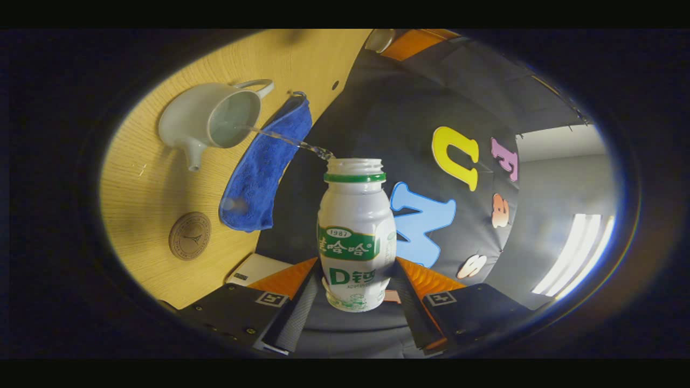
How far off is the point at [299, 205] from whoever took this picture?
498 millimetres.
please estimate depth for the point at [420, 119]
510 millimetres.
Quick one: how much further out is the point at [323, 300] than the point at [249, 267]?
138 millimetres.
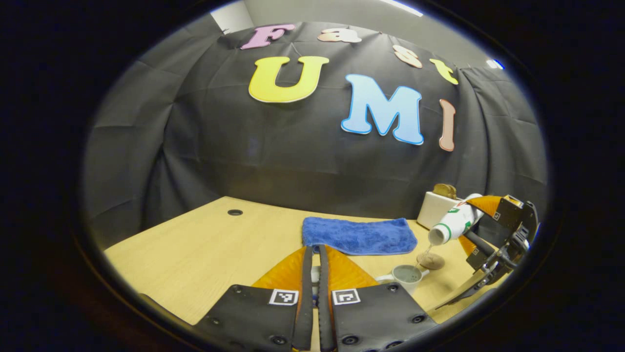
How far off is the point at [301, 120] from whoever took this picture?
578 millimetres.
please estimate depth for the point at [311, 161]
610 millimetres.
